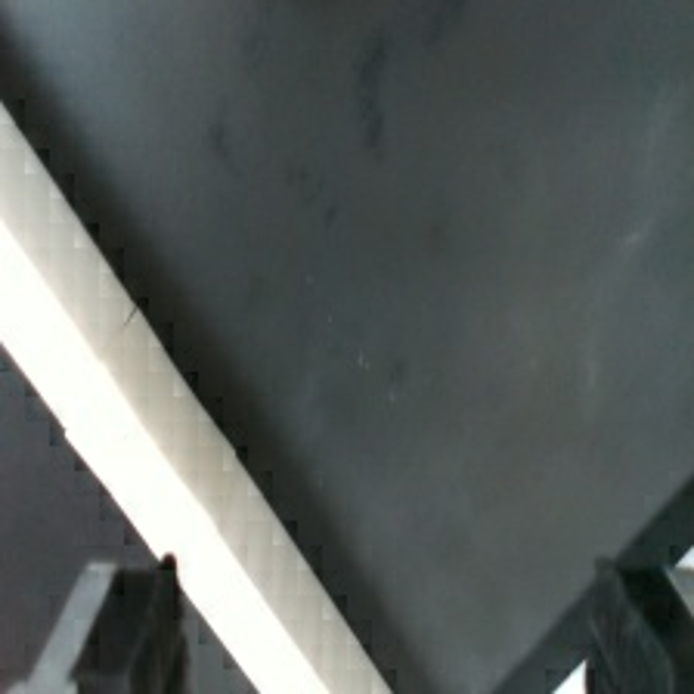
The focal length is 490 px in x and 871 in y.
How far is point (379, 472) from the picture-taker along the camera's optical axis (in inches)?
8.16

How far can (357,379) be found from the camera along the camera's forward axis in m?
0.20

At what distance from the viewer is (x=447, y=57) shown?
0.17 m

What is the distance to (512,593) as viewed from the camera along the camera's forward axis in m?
0.22

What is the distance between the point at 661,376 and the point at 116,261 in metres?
0.21

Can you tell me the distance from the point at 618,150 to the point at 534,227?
3.1 centimetres

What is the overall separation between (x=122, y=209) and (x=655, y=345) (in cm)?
20.6

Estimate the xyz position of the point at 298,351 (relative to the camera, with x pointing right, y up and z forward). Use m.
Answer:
(-0.021, -0.002, 0.195)

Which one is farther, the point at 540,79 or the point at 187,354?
the point at 187,354

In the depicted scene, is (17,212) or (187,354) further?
(187,354)

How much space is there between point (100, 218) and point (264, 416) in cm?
7.5

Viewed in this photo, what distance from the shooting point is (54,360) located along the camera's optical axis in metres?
0.17

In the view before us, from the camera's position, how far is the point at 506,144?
175mm

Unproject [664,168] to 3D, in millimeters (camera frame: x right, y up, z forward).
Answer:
(112, 35, 176)

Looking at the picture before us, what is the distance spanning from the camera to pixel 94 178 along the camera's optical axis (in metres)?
0.18

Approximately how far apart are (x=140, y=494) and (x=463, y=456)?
0.411 feet

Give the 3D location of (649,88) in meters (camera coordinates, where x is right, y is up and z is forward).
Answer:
(0.103, 0.049, 0.169)

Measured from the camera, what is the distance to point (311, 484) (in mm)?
209

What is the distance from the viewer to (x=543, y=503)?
20.9 cm

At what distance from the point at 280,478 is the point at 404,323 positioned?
0.07 m

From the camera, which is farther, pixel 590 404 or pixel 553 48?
pixel 590 404
